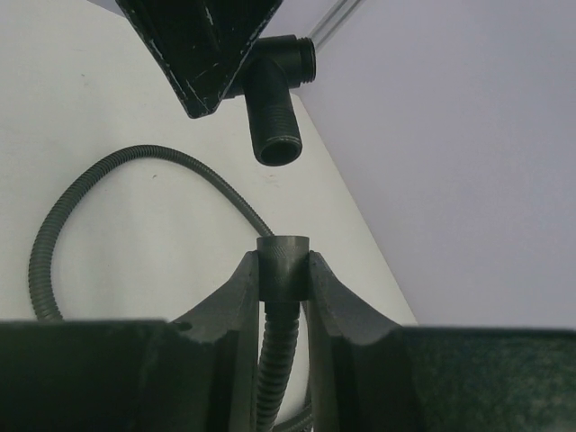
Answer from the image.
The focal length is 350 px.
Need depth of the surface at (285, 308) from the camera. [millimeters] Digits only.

135

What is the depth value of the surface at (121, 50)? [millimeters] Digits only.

472

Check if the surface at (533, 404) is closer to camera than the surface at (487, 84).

yes

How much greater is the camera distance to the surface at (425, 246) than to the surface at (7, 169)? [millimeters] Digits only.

342

